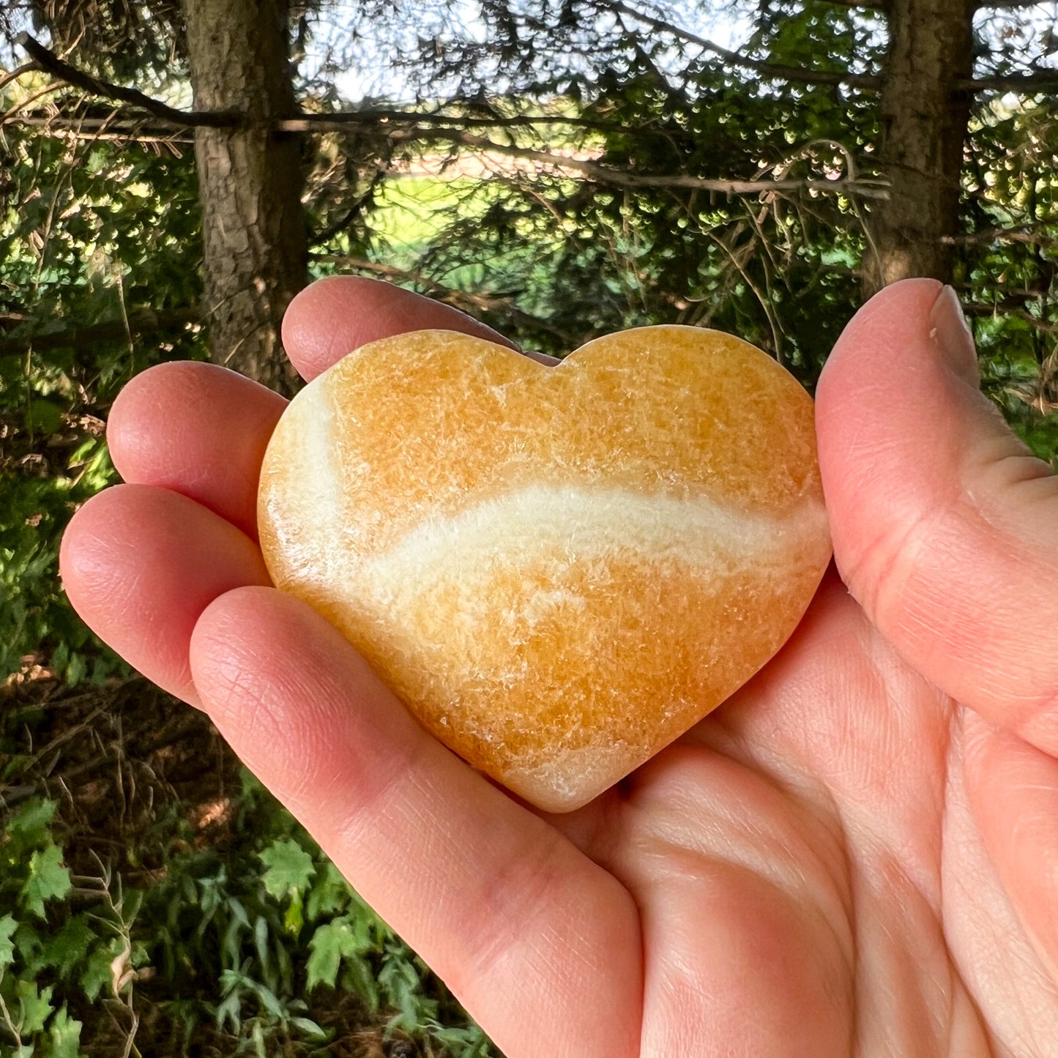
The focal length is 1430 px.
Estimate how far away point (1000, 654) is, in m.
0.142
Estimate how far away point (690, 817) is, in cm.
15.6
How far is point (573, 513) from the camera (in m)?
0.151
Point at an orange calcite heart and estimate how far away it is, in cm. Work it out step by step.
Pixel: (550, 539)
Opposite edges: (258, 513), (829, 551)
Size in the image = √((829 - 258)² + (551 - 513)²) = 572 px
Actual size ≈ 6.1 cm
Distance = focal length × actual size / size in the image = 1430 × 6.1 / 572 = 15.2 cm
